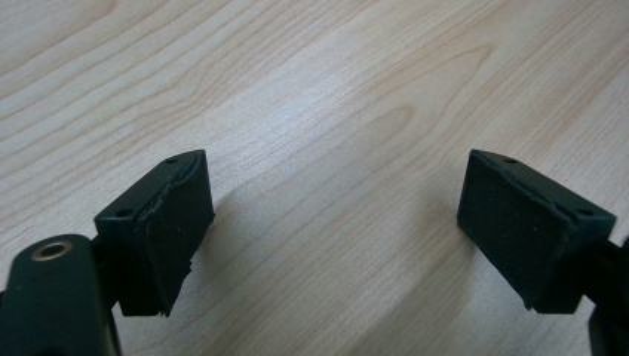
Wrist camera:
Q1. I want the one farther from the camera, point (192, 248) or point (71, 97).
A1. point (71, 97)

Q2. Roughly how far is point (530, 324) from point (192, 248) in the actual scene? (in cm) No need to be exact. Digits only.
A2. 9

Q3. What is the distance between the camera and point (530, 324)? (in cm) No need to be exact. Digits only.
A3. 9

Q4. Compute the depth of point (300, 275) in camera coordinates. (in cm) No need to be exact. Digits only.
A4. 9

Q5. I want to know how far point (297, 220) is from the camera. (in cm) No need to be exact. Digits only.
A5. 10

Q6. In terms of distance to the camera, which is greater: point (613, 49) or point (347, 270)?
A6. point (613, 49)

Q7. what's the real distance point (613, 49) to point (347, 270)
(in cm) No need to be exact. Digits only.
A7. 14

